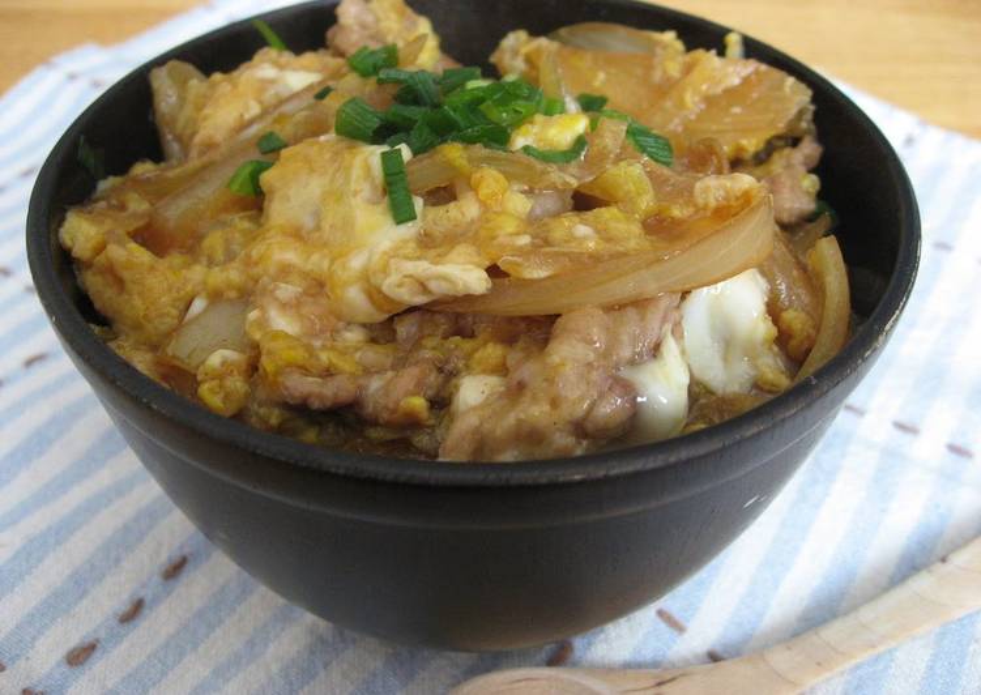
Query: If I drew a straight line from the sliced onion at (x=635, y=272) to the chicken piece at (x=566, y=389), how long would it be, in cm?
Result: 2.5 centimetres
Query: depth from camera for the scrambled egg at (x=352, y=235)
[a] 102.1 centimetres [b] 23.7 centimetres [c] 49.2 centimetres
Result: b
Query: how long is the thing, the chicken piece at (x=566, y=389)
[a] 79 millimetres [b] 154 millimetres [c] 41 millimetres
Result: c
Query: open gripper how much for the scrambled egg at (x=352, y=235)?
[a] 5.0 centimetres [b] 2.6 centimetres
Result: b
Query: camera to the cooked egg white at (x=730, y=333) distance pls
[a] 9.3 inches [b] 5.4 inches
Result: a
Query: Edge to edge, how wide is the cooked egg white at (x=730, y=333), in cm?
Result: 1.5 centimetres
